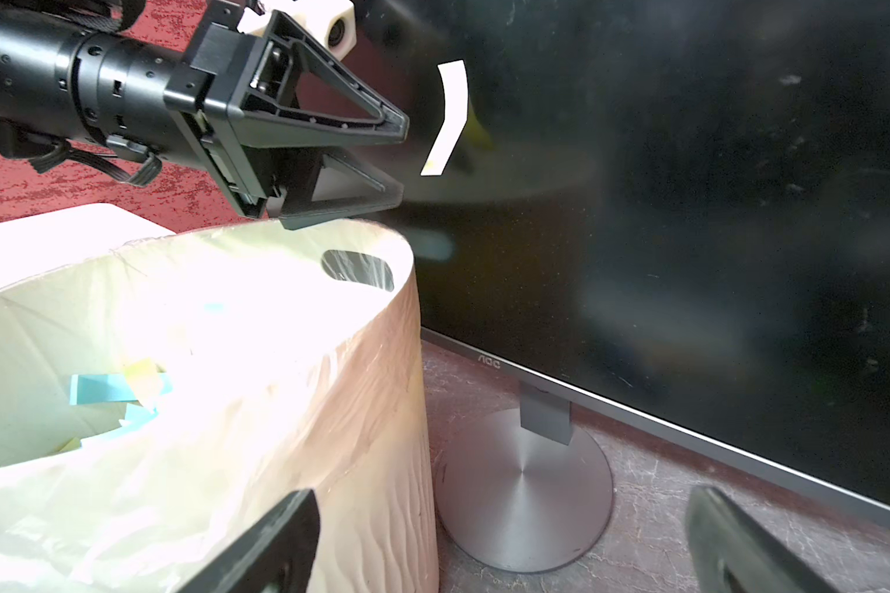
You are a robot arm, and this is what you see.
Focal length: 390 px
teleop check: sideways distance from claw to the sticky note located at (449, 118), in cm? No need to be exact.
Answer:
4 cm left.
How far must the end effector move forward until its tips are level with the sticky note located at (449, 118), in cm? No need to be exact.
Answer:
23 cm ahead.
